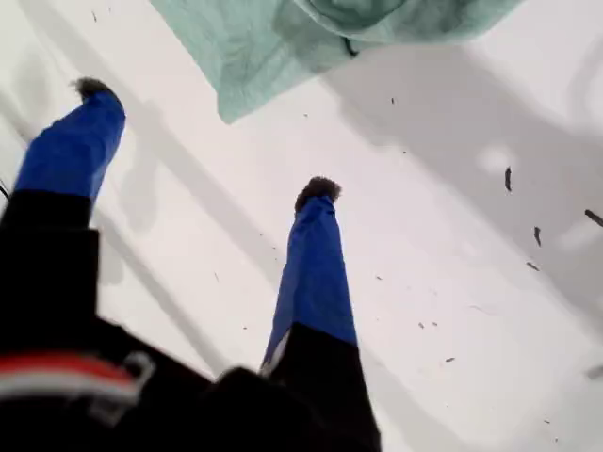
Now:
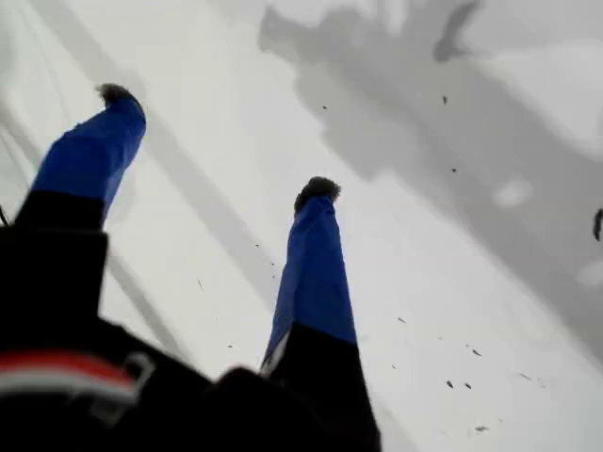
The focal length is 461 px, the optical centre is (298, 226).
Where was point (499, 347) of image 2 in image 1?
[453, 285]
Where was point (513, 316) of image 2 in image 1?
[459, 256]
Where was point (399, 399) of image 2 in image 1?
[382, 348]
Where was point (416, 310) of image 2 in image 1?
[387, 263]
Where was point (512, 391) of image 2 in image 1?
[467, 323]
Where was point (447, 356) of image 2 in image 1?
[415, 300]
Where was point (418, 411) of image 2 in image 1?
[399, 356]
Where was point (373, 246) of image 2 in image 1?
[349, 212]
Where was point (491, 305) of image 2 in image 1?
[442, 249]
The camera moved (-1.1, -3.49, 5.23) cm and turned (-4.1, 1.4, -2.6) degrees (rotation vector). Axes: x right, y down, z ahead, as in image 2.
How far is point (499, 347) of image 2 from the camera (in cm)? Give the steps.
Same point in image 1: (453, 285)
Lens distortion: small
Without the rotation = (453, 285) rotated by (4.1, -1.4, 2.6) degrees = (437, 258)
Parallax in y = 258 − 347 = -89 px
Pixels from centre = 258 − 226 = 32 px
Depth = (focal length × move down − pixels from centre × move ahead) / parallax = (461 × (-3.49) − 32 × 5.23) / (-89) = (-1608.89 − 167.36) / (-89) = -1776.25 / (-89) = 20.0 cm
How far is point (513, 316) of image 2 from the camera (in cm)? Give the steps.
Same point in image 1: (459, 256)
Lens distortion: small
Without the rotation = (459, 256) rotated by (4.1, -1.4, 2.6) degrees = (445, 230)
Parallax in y = 230 − 316 = -86 px
Pixels from centre = 230 − 226 = 4 px
Depth = (focal length × move down − pixels from centre × move ahead) / parallax = (461 × (-3.49) − 4 × 5.23) / (-86) = (-1608.89 − 20.92) / (-86) = -1629.81 / (-86) = 19.0 cm
